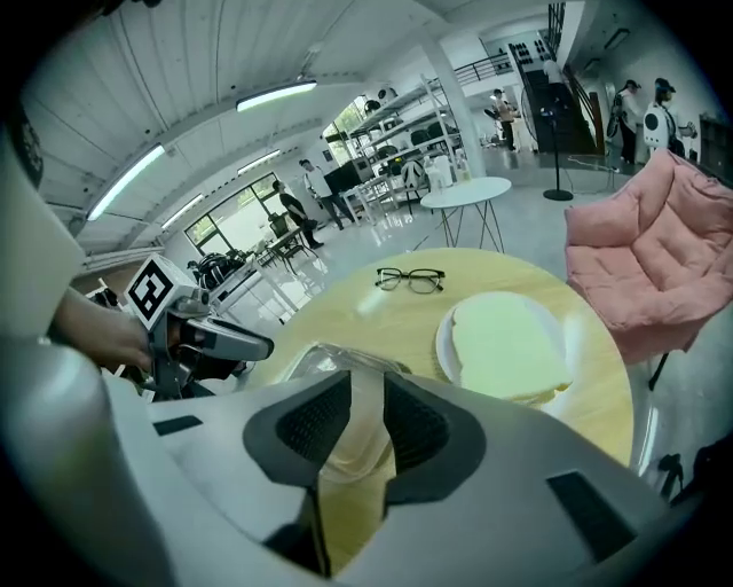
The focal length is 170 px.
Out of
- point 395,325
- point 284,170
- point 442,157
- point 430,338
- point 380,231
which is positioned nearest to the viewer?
point 430,338

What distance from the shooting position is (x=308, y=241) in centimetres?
372.6

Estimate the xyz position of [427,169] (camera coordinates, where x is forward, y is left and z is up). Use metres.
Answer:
(0.843, -0.345, 0.674)

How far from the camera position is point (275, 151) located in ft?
11.23

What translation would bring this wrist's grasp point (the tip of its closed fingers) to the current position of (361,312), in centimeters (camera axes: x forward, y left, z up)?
(23.3, 0.4, 0.5)

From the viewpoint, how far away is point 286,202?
321.6 centimetres

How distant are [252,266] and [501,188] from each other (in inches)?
80.91

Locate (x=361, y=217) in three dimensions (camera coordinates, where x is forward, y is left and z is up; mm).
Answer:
(4044, 136, 1721)

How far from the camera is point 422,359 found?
0.21 metres

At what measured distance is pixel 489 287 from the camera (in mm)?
241

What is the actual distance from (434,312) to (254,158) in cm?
561.4

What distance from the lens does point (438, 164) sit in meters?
0.85

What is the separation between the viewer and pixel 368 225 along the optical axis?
11.059 ft

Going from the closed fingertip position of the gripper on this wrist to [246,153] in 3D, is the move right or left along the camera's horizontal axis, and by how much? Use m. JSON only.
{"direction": "left", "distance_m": 2.809}

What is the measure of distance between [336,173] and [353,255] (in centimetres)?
175.5

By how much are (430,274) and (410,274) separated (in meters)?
0.04

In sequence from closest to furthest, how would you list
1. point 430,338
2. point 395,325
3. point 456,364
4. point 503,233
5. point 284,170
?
1. point 456,364
2. point 430,338
3. point 395,325
4. point 503,233
5. point 284,170

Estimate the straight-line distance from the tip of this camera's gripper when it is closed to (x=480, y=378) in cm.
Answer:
12.9

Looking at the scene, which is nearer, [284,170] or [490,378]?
[490,378]

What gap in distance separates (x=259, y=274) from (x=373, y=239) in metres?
1.72

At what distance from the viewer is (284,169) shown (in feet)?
14.54

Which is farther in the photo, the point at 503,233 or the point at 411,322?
the point at 503,233

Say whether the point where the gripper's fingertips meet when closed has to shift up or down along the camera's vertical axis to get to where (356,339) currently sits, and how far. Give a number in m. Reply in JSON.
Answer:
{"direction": "down", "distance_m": 0.037}

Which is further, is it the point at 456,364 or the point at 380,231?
the point at 380,231

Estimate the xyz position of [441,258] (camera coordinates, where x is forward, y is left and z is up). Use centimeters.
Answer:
(35.2, -16.0, 6.3)

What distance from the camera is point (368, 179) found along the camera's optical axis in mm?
2899

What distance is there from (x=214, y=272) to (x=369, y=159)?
3.19 metres
